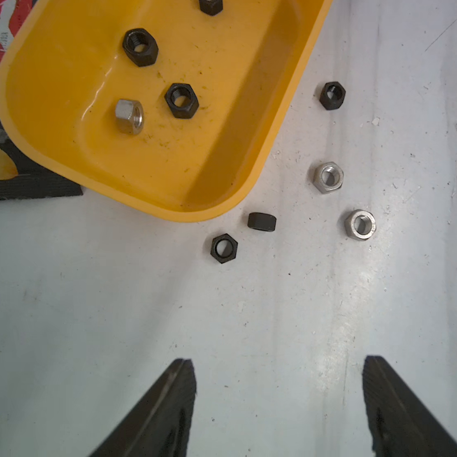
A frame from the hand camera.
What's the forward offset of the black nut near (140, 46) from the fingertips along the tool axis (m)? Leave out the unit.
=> 0.200
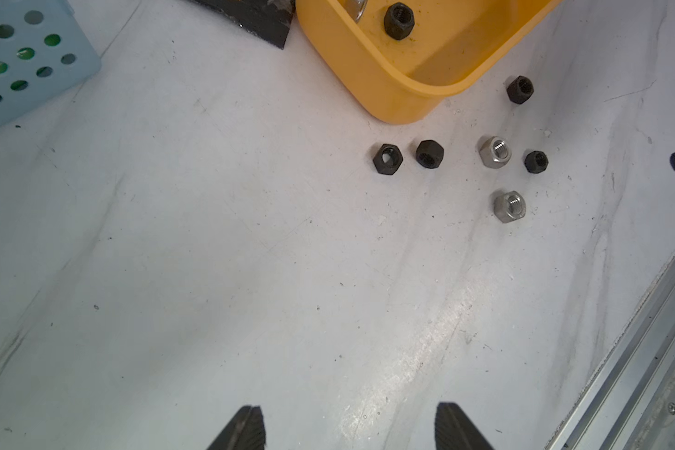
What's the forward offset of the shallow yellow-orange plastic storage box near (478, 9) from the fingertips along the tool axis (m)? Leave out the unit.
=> 0.307
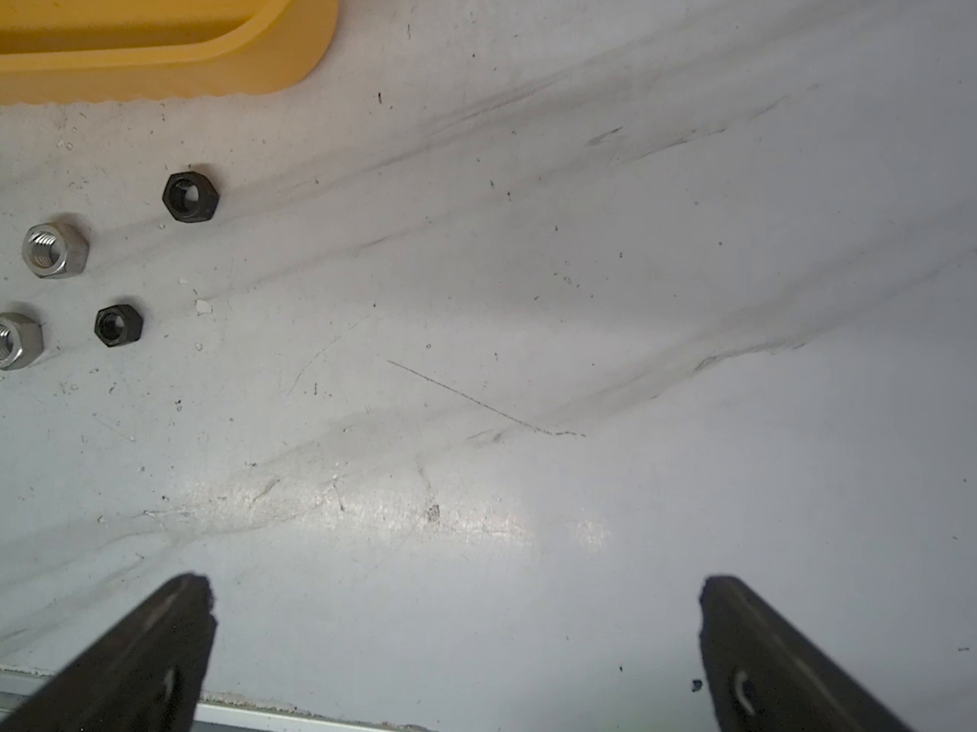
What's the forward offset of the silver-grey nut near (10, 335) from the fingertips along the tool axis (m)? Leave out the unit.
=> 0.161
